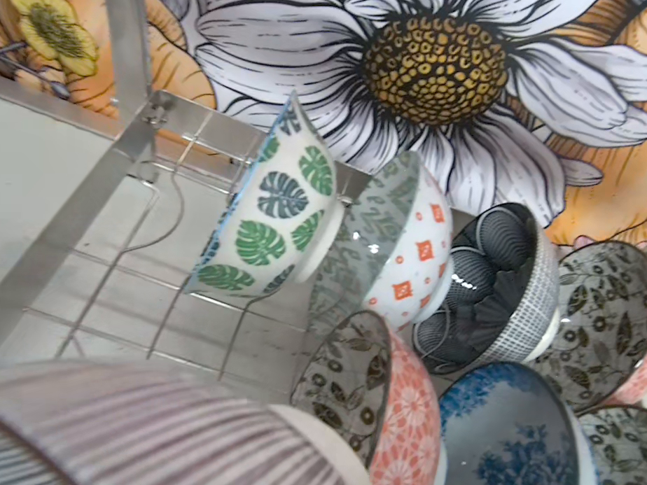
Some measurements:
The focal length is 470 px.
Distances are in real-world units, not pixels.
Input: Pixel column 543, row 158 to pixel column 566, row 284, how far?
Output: That's roughly 10.3 cm.
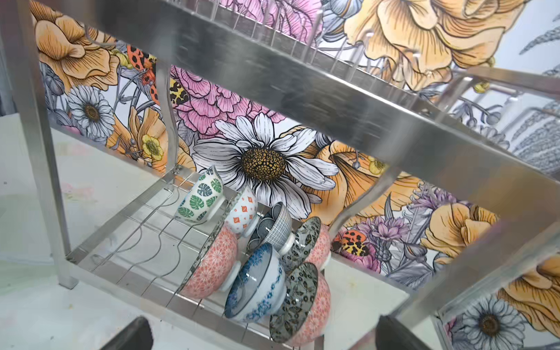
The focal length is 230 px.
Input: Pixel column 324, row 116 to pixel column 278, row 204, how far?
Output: That's roughly 33.5 cm.
